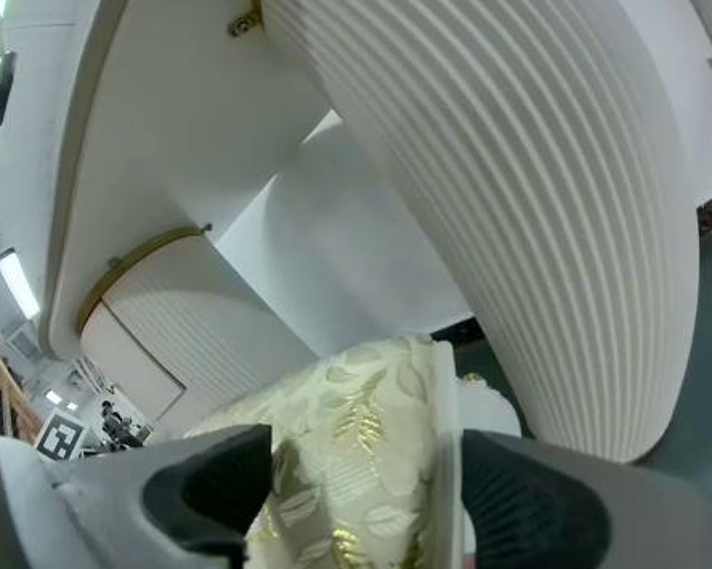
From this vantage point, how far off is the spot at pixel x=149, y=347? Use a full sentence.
The z-distance from the camera to the spot at pixel x=149, y=347 is 33.8 cm.
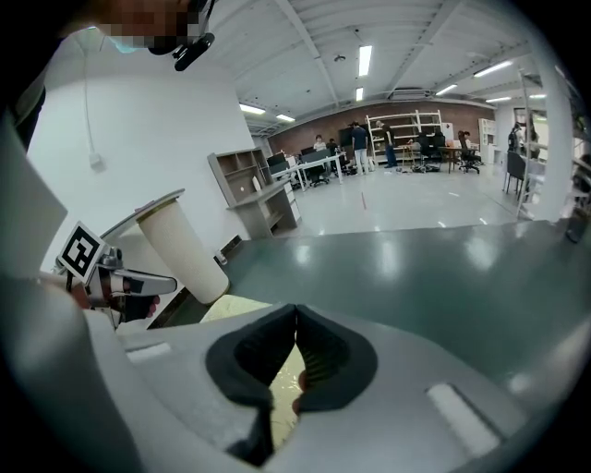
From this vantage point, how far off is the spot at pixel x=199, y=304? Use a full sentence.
The z-distance from the camera to the spot at pixel x=199, y=304 is 92.0 cm.
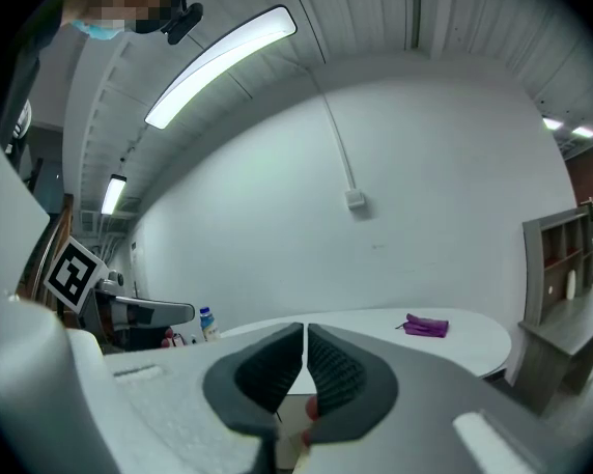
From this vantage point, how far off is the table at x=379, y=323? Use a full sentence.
The z-distance from the camera to the table at x=379, y=323 is 57.2 cm.
